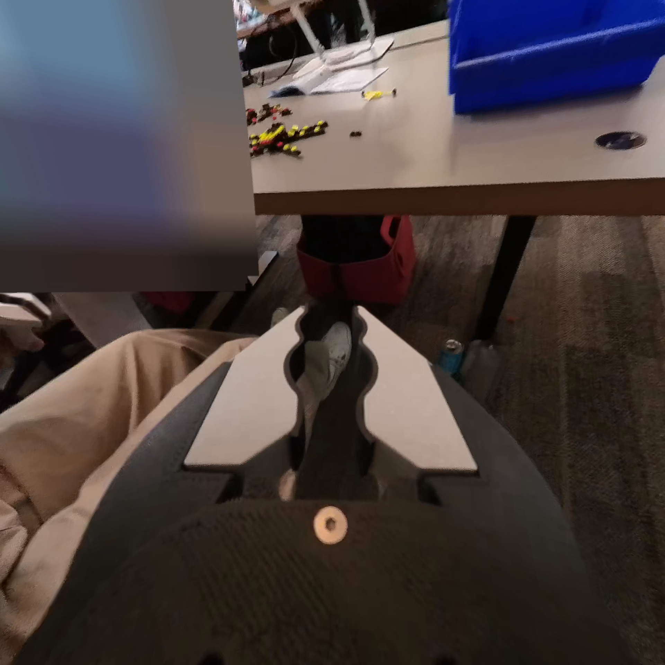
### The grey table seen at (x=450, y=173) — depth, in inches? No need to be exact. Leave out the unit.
11

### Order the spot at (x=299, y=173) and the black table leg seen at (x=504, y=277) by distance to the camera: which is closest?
spot at (x=299, y=173)

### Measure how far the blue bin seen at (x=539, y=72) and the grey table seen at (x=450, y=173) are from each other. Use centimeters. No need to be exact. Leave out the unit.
16

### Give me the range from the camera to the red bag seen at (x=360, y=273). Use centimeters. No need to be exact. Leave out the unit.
96

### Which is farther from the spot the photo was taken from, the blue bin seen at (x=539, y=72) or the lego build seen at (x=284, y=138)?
lego build

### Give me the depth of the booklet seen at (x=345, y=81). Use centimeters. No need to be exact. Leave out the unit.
56

